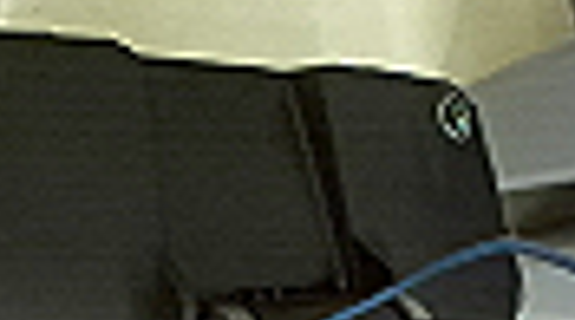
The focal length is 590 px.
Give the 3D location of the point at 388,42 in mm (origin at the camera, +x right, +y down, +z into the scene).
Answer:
(179, -208, 1090)

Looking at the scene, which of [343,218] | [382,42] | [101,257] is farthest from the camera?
[382,42]

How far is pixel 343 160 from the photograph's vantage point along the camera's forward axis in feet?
1.967

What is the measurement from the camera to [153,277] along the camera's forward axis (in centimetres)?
44.9

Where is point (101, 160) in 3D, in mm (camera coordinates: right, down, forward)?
(-148, 0, 467)

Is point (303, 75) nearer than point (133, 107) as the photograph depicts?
No

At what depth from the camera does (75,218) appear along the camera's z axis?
1.458 feet

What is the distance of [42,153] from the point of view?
0.451 m

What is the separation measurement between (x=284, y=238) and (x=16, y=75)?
27.5cm

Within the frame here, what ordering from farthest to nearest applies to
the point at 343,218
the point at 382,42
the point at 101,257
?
the point at 382,42, the point at 343,218, the point at 101,257

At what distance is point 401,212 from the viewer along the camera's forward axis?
0.617 metres

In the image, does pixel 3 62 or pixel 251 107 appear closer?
pixel 3 62

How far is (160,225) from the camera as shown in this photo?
1.533ft

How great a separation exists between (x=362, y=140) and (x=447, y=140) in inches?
4.81

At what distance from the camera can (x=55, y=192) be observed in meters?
0.445

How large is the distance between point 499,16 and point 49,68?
1.034 m

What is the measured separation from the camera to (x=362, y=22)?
106.8 centimetres

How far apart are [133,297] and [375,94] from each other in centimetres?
34.7

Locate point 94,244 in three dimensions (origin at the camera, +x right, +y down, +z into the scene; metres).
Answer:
(-0.147, 0.065, 0.443)

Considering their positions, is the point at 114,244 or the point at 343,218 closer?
the point at 114,244

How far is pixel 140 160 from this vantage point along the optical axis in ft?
1.573

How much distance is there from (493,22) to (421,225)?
768 millimetres
